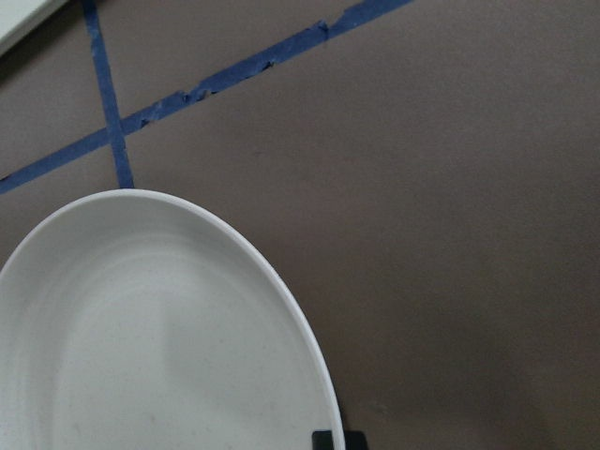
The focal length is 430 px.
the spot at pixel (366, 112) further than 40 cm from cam Nope
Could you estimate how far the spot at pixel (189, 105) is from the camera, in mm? 222 mm.
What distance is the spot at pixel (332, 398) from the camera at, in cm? Roughly 15.4 cm from the viewpoint.
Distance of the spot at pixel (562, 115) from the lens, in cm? Roughly 16.0 cm.
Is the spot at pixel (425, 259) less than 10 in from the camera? Yep
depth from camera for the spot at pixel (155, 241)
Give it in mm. Depth: 204 mm.
